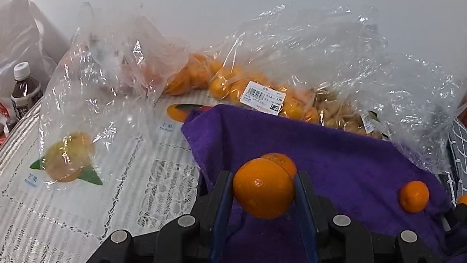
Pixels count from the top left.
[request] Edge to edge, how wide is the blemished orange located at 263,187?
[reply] 31mm.
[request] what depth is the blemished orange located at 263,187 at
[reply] 105mm.
